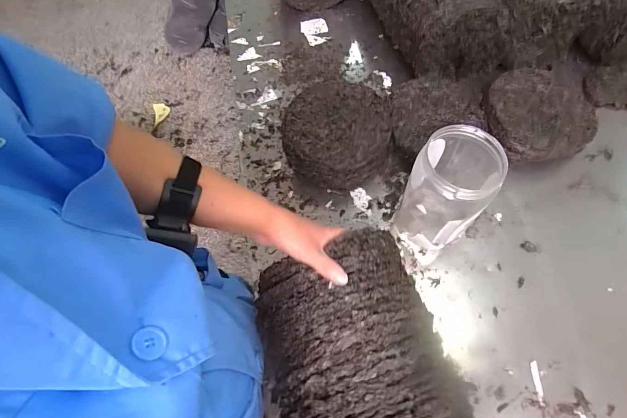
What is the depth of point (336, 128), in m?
0.65
